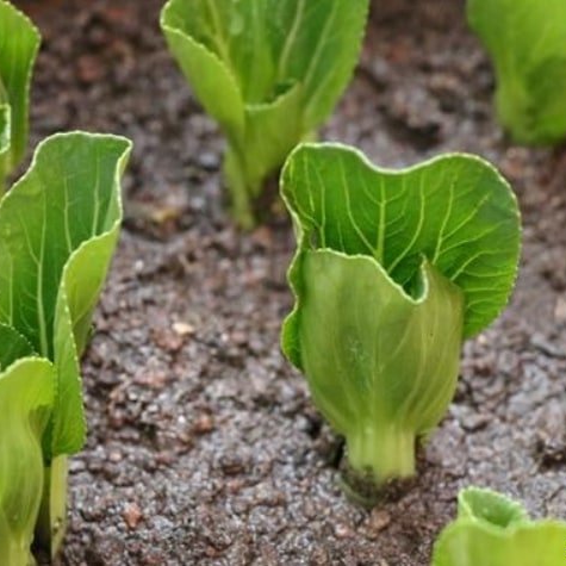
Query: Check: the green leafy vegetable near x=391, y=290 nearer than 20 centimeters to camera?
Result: No.
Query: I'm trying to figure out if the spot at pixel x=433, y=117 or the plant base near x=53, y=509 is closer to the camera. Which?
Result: The plant base near x=53, y=509.
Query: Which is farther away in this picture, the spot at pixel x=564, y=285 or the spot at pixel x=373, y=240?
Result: The spot at pixel x=564, y=285.
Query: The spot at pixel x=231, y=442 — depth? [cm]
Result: 63.9 centimeters.
